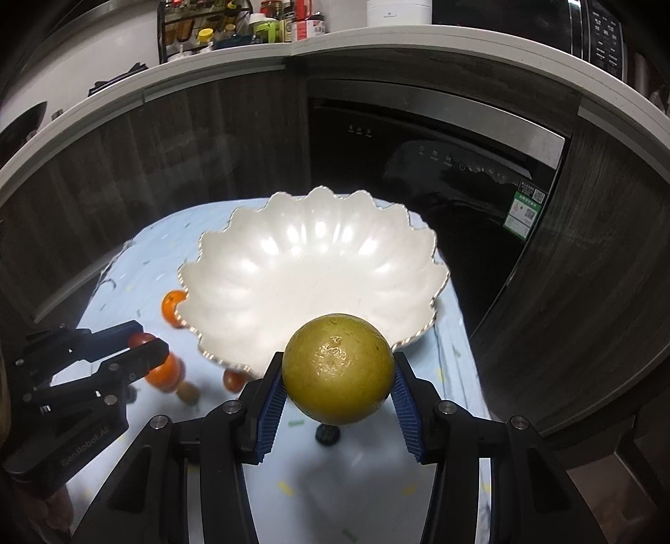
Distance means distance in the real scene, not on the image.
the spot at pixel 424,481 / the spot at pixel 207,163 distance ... 720 mm
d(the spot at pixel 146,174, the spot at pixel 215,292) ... 438 mm
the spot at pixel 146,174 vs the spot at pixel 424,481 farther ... the spot at pixel 146,174
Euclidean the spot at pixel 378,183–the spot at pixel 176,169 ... 483 mm
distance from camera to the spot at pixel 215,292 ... 280 mm
